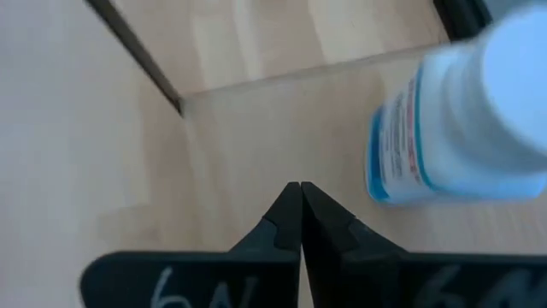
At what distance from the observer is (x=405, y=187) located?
4.08 inches

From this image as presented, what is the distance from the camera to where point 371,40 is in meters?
0.21

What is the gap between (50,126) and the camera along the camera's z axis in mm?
194

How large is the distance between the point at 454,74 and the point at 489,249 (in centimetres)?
10.3

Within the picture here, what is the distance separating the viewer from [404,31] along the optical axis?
0.705ft

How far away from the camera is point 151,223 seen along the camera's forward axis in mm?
178

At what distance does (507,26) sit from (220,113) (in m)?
0.12

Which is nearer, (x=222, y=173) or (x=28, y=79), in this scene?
(x=222, y=173)

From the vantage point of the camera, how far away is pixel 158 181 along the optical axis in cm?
18.5

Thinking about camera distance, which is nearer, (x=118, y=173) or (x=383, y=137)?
(x=383, y=137)

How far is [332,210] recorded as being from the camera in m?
0.08

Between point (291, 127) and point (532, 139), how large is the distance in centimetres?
10.0

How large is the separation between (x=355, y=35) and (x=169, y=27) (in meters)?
0.15

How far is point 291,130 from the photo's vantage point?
0.15 metres

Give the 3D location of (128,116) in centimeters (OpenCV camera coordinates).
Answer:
(-10.3, -2.6, 19.6)

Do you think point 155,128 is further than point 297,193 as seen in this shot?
Yes

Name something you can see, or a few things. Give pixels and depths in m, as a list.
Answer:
- white medicine bottle (452, 136): 0.077 m

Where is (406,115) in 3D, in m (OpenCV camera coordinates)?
(0.047, -0.013, 0.097)
